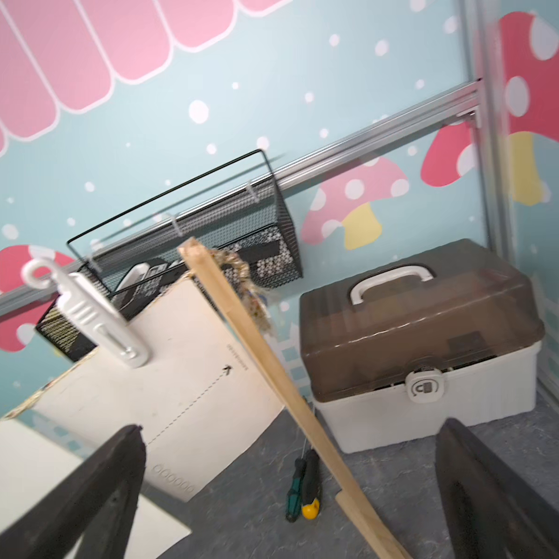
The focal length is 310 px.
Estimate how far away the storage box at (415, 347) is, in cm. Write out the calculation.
Physical size ≈ 31.9 cm
Edge pixels: (310, 378), (536, 313)
Apparent size = sqrt((536 - 310)^2 + (378 - 313)^2) = 235 px
Depth = focal length * physical size / apparent size = 310 * 31.9 / 235 = 42.1 cm
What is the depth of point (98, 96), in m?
0.495
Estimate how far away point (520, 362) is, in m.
0.442
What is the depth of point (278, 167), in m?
0.529
